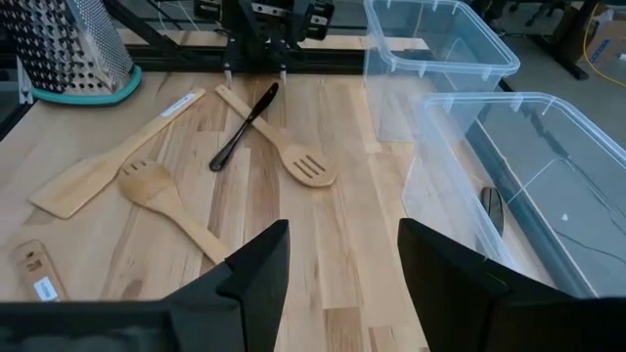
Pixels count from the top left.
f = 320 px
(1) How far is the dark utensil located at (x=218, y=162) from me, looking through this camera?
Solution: Roughly 0.463 metres
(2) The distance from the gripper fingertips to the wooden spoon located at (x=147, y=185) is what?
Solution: Roughly 0.385 metres
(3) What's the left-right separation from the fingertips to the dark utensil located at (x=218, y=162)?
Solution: 0.158 metres to the left
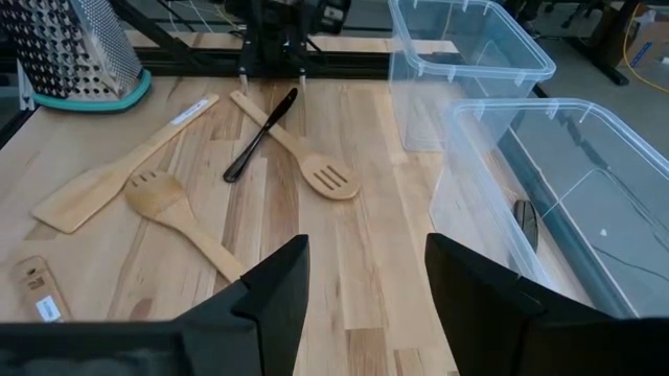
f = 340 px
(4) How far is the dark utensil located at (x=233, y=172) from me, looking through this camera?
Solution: Roughly 0.463 metres
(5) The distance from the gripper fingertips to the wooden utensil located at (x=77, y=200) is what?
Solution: Roughly 0.444 metres
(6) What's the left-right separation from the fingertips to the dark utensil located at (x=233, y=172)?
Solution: 0.158 metres to the left
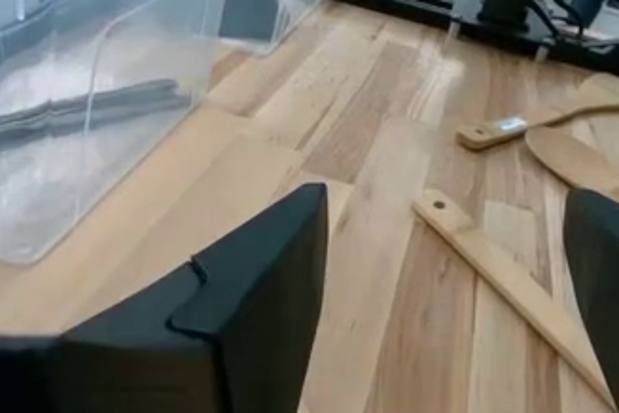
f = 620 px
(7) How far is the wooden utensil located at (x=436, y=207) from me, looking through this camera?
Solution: Roughly 0.425 metres
